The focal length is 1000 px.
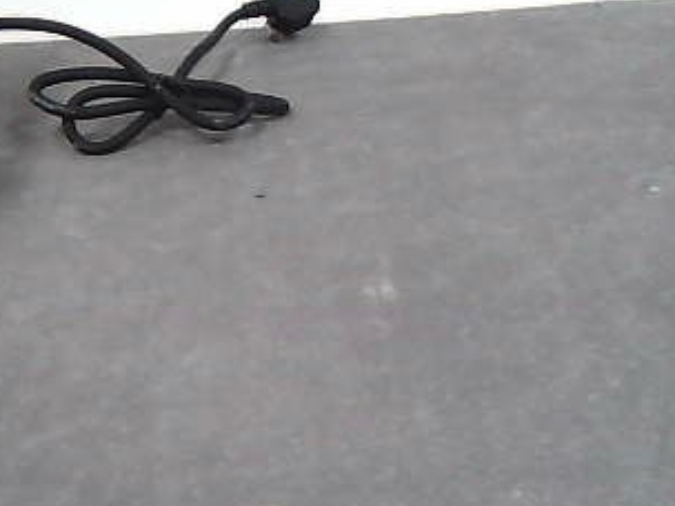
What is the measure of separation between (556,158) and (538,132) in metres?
0.04

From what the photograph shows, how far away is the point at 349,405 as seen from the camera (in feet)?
1.16

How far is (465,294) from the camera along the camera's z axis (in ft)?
1.38

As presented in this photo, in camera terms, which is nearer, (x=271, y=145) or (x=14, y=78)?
(x=271, y=145)

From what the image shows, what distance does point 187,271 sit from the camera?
1.428ft

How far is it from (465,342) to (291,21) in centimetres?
39.0

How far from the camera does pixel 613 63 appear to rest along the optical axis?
671 millimetres

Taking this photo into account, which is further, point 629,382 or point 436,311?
point 436,311

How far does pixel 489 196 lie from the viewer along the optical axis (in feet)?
1.65

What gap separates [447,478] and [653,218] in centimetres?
21.5

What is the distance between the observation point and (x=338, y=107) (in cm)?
61.4

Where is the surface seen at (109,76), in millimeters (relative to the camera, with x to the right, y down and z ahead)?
(-132, -102, 584)

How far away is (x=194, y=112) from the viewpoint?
0.57m

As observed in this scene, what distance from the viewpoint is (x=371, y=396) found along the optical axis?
1.172ft

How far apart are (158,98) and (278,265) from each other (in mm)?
175

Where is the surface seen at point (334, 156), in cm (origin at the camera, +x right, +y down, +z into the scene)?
(-0.2, -5.2, 54.9)

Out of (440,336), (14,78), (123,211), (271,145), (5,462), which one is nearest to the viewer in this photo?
(5,462)
